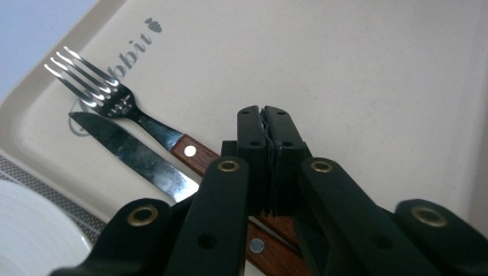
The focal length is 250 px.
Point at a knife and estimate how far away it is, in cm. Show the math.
Location: (132, 152)
Opposite edges: (125, 162), (140, 142)
Size in the image = sqrt((140 - 125)^2 + (162 - 142)^2) = 25 px
Actual size: about 1.4 cm
Distance from the camera = focal length * actual size / size in the image = 250 * 1.4 / 25 = 14.0 cm
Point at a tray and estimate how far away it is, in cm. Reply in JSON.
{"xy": [372, 67], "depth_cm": 14.9}
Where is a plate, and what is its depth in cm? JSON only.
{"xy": [45, 244], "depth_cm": 9.8}
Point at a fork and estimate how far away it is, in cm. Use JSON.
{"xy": [106, 94], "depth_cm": 16.3}
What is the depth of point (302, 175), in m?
0.075
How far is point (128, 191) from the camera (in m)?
0.134
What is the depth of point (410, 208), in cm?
6.2
